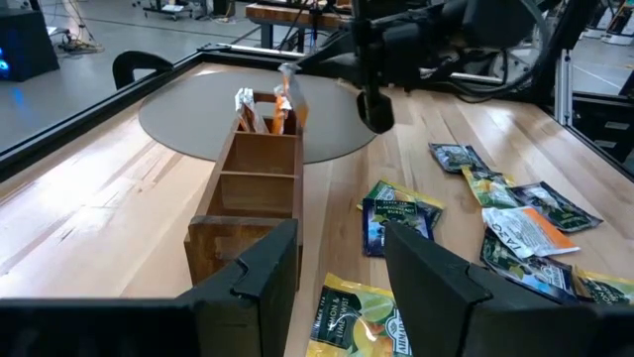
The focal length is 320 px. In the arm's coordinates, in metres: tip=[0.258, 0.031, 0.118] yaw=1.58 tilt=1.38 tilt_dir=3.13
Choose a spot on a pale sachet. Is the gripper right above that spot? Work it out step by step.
Pale sachet: pixel (244, 104)
Going straight down, the gripper lands: below the image
Offset right in the image ≈ -0.092 m
Offset up in the image ≈ 0.267 m
Image right, in the arm's axes = (cos(yaw), sin(yaw)) = (cos(1.58), sin(1.58)) = (-0.009, 1.000)
Image up, in the arm's axes = (-sin(yaw), cos(yaw)) = (-1.000, -0.009)
Move = offset right × image right + offset up × image up = -0.092 × (-0.009, 1.000) + 0.267 × (-1.000, -0.009) = (-0.266, -0.094) m
New position = tip + move = (0.258, 0.031) + (-0.266, -0.094) = (-0.008, -0.063) m
Length of the move = √((-0.266)² + (-0.094)²) = 0.282 m
Lined up (within 0.02 m)? 0.282 ≥ 0.02, so no
